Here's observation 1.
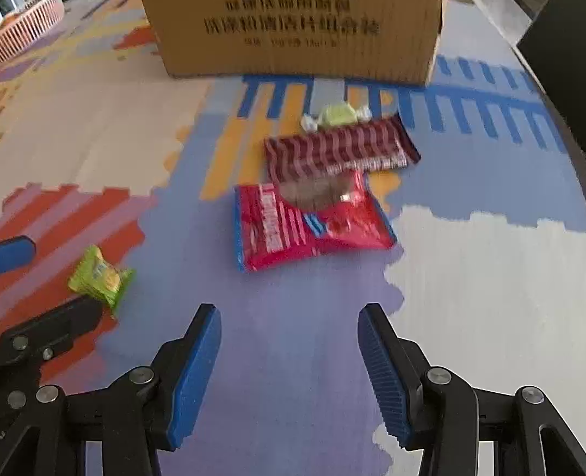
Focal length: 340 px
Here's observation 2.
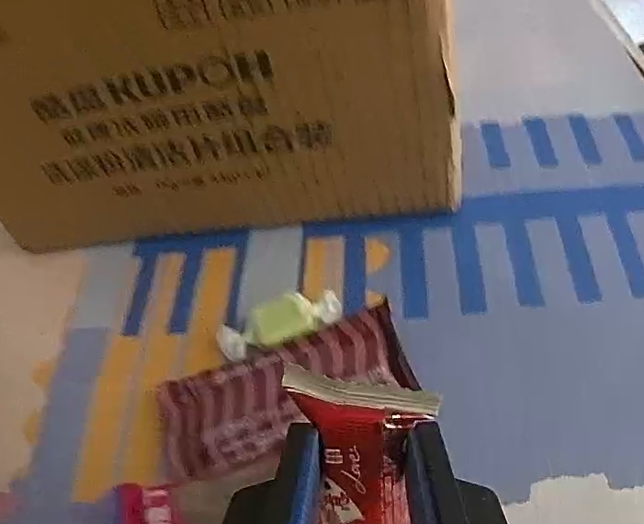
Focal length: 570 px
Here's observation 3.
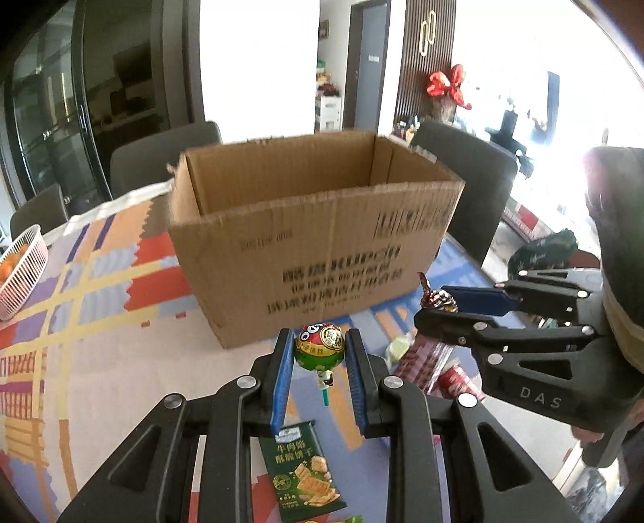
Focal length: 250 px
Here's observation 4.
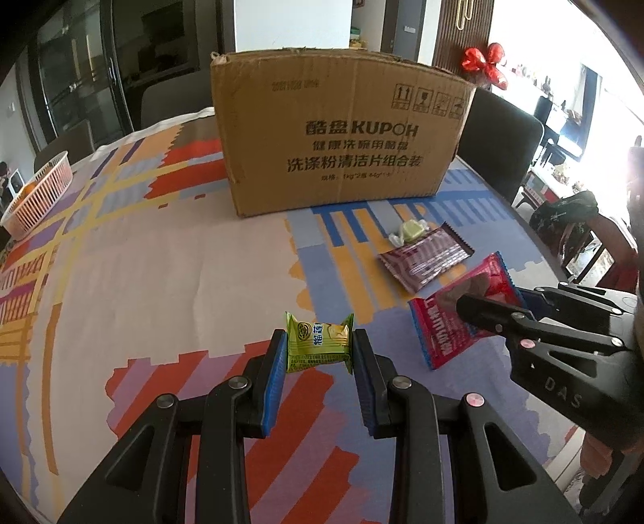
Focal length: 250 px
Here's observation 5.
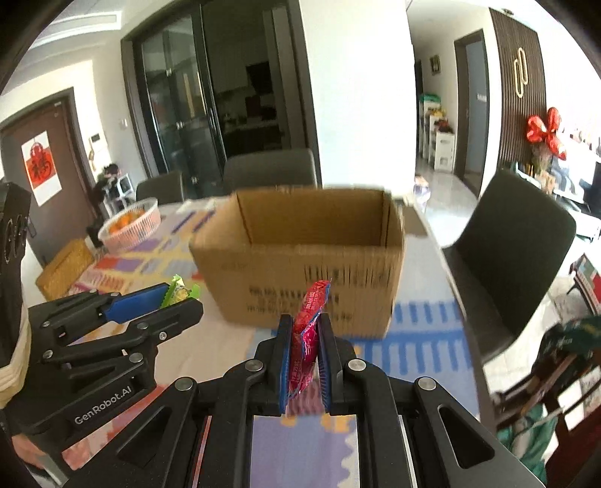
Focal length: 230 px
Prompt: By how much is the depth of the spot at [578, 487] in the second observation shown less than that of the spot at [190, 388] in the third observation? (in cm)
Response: 3.5

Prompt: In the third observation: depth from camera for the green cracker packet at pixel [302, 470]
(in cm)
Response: 14.7

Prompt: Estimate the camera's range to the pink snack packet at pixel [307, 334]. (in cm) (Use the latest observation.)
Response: 9.7

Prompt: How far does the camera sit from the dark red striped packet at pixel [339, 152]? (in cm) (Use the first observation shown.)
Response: 20.6

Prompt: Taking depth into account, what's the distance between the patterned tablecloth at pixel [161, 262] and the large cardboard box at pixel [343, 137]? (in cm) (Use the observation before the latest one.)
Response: 20.0

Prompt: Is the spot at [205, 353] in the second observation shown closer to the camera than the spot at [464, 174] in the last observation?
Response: yes

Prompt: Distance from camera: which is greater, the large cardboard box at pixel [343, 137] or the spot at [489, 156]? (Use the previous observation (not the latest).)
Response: spot at [489, 156]

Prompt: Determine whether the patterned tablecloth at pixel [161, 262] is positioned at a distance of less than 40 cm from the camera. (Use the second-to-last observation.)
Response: yes

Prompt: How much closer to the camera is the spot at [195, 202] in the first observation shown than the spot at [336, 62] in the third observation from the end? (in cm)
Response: 241.7

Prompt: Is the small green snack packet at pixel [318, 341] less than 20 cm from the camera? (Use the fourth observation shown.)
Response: yes

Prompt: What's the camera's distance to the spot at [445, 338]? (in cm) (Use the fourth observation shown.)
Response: 14.8

